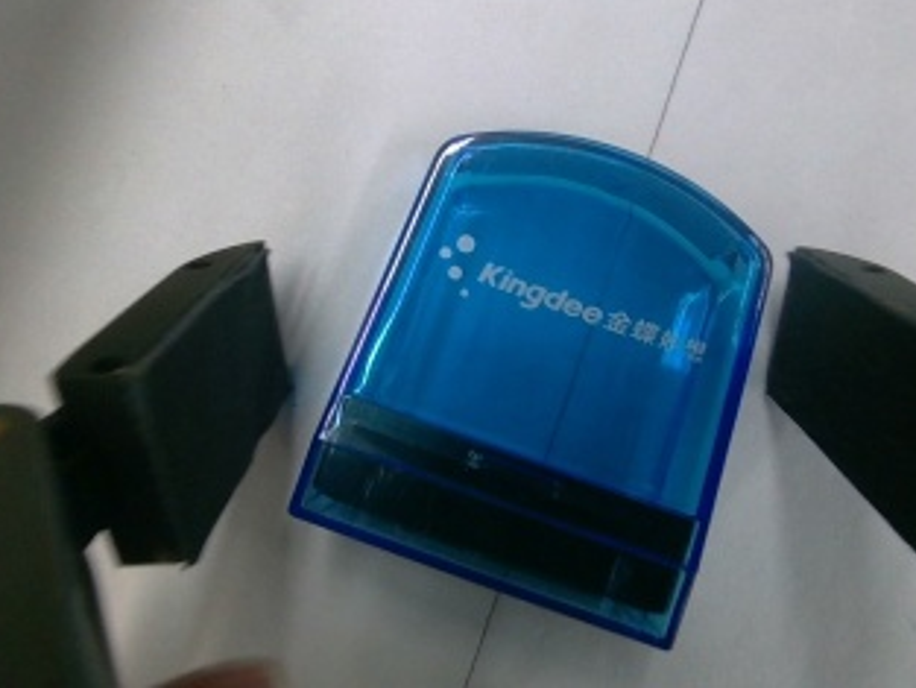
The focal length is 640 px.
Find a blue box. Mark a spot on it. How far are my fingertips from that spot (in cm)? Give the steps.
Where the fingertips would meet: at (513, 309), depth ≈ 10.8 cm
Blue box: at (548, 382), depth ≈ 8.1 cm
Ahead = object depth − fingertip depth = 8.1 − 10.8 = -2.7 cm
Right of the fingertips ≈ 0.3 cm
Down from the fingertips ≈ 1.0 cm
Straight-line distance = √(ahead² + right² + down²) = √((-2.7)² + 0.3² + 1.0²) = 2.9 cm
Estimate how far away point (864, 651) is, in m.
0.097
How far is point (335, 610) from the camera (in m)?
0.096
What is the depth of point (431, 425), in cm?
7.9
